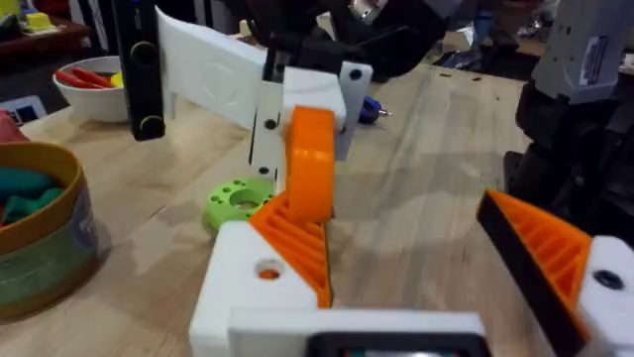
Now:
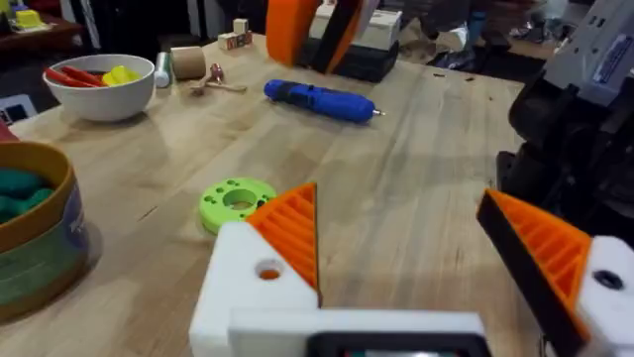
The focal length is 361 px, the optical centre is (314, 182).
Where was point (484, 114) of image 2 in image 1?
[491, 113]
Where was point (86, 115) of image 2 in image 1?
[96, 116]
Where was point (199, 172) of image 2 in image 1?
[206, 171]
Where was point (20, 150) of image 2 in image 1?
[30, 150]
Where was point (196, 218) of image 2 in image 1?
[203, 218]
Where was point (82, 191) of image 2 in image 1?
[91, 191]
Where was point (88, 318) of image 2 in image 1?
[97, 316]
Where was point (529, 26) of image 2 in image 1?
[537, 25]
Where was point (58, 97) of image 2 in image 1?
[68, 99]
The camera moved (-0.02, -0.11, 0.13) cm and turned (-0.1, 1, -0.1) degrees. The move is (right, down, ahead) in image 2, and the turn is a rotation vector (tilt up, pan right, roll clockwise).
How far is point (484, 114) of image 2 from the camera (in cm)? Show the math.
Match in image 1: (491, 113)
Lens distortion: small
Without the rotation = (491, 113) rotated by (0.1, -1, 0.1) degrees = (483, 113)
Parallax in x = 483 - 484 = -1 px, too small to triangulate
Depth ≈ 69.8 cm
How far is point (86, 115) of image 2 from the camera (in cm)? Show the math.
Match in image 1: (96, 116)
Lens distortion: small
Without the rotation = (96, 116) rotated by (0.1, -1, 0.1) degrees = (87, 114)
Parallax in x = 87 - 86 = 1 px, too small to triangulate
Depth ≈ 53.2 cm
